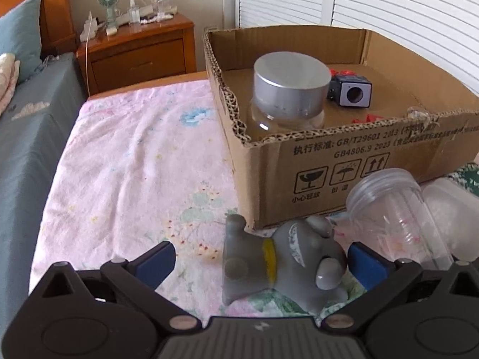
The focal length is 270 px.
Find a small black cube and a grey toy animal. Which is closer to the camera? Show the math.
Small black cube: pixel (352, 93), depth ≈ 25.1 cm
Grey toy animal: pixel (282, 263), depth ≈ 12.7 cm
Compare the depths: 12.7 < 25.1
Closer to the camera: grey toy animal
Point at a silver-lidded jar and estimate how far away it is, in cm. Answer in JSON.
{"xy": [290, 84], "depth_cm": 11.7}
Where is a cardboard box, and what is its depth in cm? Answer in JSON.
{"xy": [354, 155], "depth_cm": 15.0}
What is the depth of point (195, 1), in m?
1.133
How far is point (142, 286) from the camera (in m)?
0.074
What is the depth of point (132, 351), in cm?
4.5
